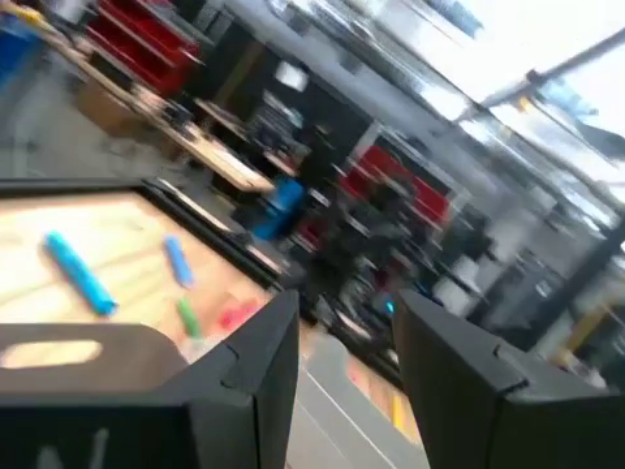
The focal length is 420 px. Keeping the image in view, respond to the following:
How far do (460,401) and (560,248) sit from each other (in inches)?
193.70

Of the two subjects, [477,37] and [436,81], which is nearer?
[477,37]

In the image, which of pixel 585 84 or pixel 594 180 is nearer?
pixel 585 84

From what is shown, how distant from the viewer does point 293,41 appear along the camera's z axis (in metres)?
4.571

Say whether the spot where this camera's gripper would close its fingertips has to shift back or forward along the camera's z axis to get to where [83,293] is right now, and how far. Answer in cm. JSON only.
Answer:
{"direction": "forward", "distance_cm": 30.6}

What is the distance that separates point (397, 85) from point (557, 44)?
58.05 inches

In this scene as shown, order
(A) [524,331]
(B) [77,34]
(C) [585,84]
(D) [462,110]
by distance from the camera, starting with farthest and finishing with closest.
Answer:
(D) [462,110] > (C) [585,84] > (B) [77,34] > (A) [524,331]

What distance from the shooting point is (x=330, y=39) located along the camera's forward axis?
451.4 cm

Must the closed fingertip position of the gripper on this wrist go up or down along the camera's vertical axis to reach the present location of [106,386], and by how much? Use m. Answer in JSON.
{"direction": "down", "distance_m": 0.081}

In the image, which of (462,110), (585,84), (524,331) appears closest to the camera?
(524,331)

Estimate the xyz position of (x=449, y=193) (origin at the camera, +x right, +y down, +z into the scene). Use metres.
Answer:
(1.452, -0.432, 4.468)

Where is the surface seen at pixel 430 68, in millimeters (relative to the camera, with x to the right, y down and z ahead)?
(1212, -1708, 4349)

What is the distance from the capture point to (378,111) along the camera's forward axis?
4.520 m

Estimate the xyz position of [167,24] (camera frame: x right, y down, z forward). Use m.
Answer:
(-1.550, -2.243, 4.484)

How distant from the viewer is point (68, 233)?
492 mm

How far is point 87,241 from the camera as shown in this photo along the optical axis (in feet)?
1.670

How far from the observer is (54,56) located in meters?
2.523

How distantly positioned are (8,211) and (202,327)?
246mm

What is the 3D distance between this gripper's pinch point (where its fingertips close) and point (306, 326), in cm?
65.2

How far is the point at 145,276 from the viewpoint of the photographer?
1.721 ft

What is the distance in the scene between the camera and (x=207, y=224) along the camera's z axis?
2.708 ft

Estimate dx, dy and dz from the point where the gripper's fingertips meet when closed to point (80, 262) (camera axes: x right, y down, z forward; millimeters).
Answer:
(-250, 9, 323)

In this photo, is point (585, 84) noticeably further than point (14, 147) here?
Yes

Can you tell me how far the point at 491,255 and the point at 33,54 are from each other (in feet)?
13.873

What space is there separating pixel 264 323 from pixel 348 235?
555mm

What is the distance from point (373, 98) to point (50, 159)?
3.106 meters

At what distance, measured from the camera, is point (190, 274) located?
0.601 metres
